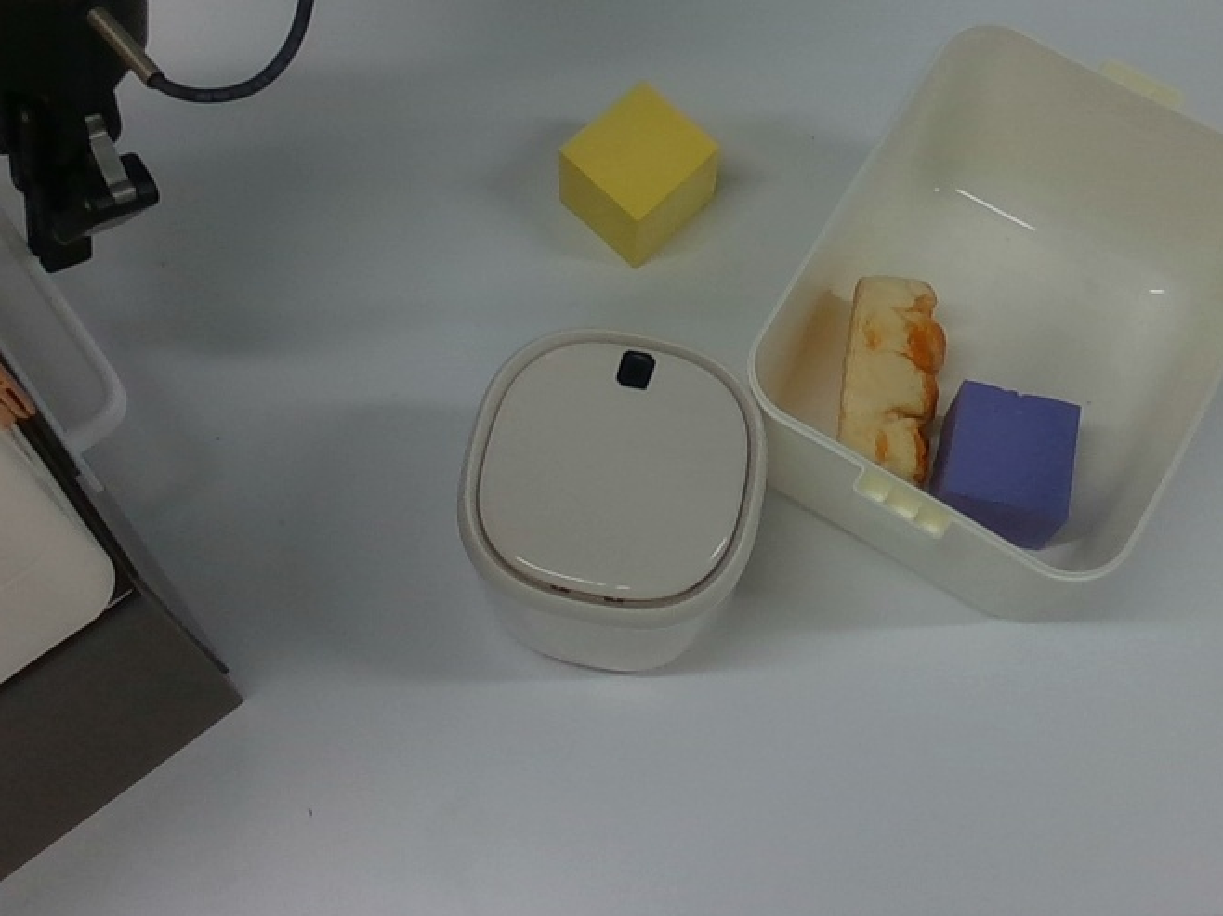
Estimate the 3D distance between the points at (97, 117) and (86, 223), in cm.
4.4
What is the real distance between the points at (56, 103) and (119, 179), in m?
0.038
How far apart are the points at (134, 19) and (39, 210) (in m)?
0.117
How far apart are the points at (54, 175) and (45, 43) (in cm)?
9.1
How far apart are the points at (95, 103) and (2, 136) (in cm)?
7.3
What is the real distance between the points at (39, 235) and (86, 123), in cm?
9.5
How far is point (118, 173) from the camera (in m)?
0.658
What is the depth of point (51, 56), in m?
0.616
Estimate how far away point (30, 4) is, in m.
0.603
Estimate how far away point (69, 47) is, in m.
0.617
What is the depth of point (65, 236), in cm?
69.2
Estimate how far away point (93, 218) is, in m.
0.654
